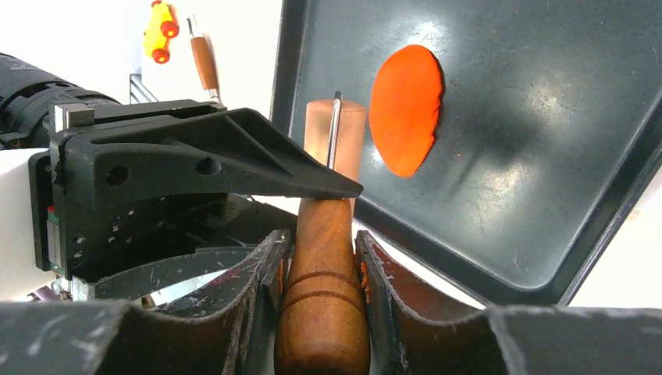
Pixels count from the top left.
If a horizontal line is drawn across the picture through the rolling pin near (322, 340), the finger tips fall above it.
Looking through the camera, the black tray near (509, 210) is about 265 millimetres away.
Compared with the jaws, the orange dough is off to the right.
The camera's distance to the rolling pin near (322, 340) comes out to 89 millimetres.
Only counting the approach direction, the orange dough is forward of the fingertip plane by 177 millimetres.
